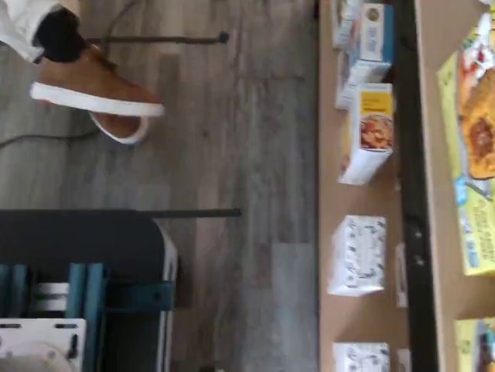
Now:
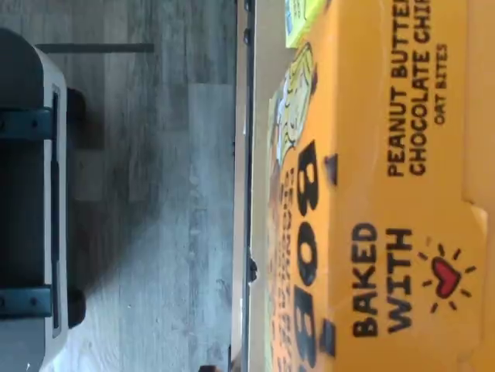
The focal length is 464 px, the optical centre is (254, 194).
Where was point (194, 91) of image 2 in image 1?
[277, 251]
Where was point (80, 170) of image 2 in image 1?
hidden
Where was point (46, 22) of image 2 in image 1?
[148, 192]
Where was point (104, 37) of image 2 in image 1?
[197, 204]
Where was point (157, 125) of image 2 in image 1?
[242, 283]
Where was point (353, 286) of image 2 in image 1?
out of view
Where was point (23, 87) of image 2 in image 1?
[147, 261]
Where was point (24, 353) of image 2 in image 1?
out of view
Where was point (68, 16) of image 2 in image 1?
[167, 186]
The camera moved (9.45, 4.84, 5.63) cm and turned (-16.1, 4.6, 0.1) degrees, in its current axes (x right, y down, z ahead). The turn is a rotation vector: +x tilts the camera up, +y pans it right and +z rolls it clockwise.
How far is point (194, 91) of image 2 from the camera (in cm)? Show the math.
Same point in image 1: (277, 251)
Lens distortion: small
With the camera's turn undone = (277, 251) rotated by (16.1, -4.6, -0.1) degrees = (239, 120)
Parallax in x = 239 - 194 = 45 px
Pixels from centre = 239 - 254 = -15 px
Depth = (focal length * move right - pixels from centre * move ahead) / parallax = (464 * 9.45 - (-15) * 5.63) / 45 = (4384.8 - (-84.45)) / 45 = 4469.25 / 45 = 99.3 cm
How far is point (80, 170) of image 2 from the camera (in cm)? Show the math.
Same point in image 1: hidden, so can't triangulate
Estimated depth ~ 97.0 cm
